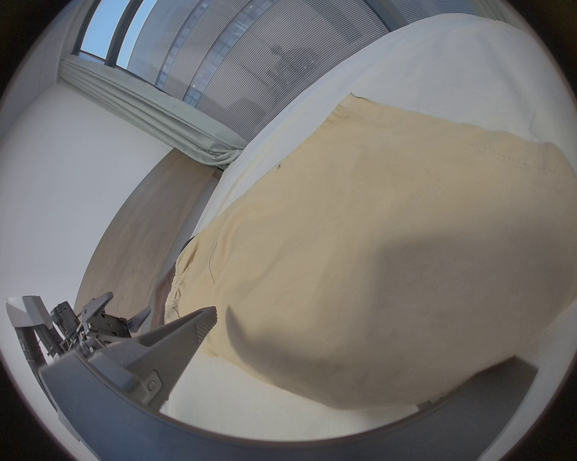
Input: depth from camera for pixel [208, 176]
A) 1.080 meters
B) 0.234 meters
C) 0.503 meters
D) 2.318 meters
Output: A
Input: At what distance from the camera does pixel [316, 118] appear?
A) 0.247 meters
B) 0.146 meters
Output: A
Input: depth check: pixel [309, 172] beyond pixel [268, 260]?
A) No
B) Yes
Output: B
Input: Pixel [325, 156] — depth?
A) 0.134 meters
B) 0.073 meters
Output: A
Input: Find the depth of pixel [207, 186].
A) 2.285 meters
B) 1.061 meters
Output: B
Input: distance camera pixel [235, 150]
A) 0.500 meters
B) 1.053 meters
Output: B
Input: How far would I have to move to get from pixel [207, 186] to pixel [325, 156] in a straight line?
A) 1.152 meters
B) 1.859 meters
C) 3.001 meters
D) 4.844 meters
Output: A
Input: How much is the distance from pixel [309, 172] to pixel [208, 176]?
A) 0.416 meters
B) 0.702 meters
C) 0.246 meters
D) 1.186 meters
Output: D
